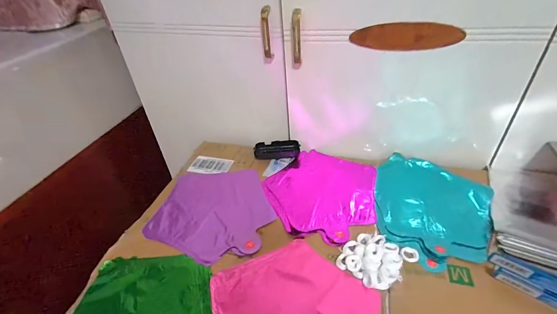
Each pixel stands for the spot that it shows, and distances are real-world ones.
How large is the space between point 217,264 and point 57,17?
92.9 cm

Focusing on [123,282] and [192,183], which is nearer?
[123,282]

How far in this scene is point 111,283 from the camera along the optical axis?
491mm

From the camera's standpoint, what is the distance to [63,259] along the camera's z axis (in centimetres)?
78.9

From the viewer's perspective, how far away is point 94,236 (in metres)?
0.854

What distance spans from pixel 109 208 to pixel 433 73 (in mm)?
929

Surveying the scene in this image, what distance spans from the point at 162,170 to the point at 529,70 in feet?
3.291

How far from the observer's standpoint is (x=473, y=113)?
0.601 meters

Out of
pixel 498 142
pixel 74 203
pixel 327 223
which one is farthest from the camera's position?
pixel 74 203

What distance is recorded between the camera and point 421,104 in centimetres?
63.6

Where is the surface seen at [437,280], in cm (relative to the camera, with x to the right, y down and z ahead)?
(24.6, 19.0, 45.8)

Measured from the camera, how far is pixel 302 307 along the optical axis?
1.435 feet

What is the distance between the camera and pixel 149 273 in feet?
1.632

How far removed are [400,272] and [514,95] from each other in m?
0.405

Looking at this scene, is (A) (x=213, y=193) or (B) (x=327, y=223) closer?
(B) (x=327, y=223)

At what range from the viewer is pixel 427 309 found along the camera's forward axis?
1.404 ft

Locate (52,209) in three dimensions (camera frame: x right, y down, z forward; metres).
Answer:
(-0.594, 0.138, 0.778)

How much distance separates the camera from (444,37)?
527 millimetres

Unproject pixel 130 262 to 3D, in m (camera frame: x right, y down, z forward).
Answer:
(-0.257, 0.183, 0.514)

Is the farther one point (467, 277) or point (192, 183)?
point (192, 183)

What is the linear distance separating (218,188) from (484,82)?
22.55 inches

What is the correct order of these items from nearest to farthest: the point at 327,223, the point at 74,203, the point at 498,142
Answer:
the point at 327,223, the point at 498,142, the point at 74,203

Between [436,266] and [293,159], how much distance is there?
368 millimetres
